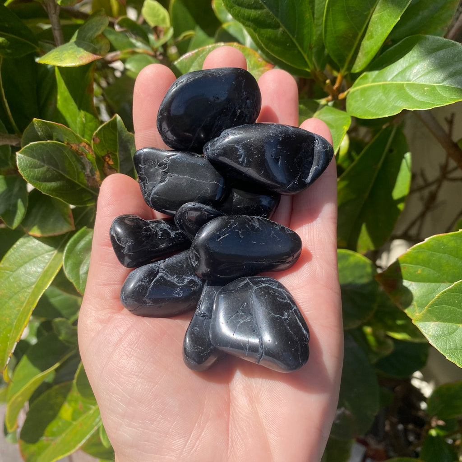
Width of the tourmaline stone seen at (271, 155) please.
23 mm.

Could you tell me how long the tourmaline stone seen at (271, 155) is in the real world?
44 mm.

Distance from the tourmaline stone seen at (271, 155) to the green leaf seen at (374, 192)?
56 mm.

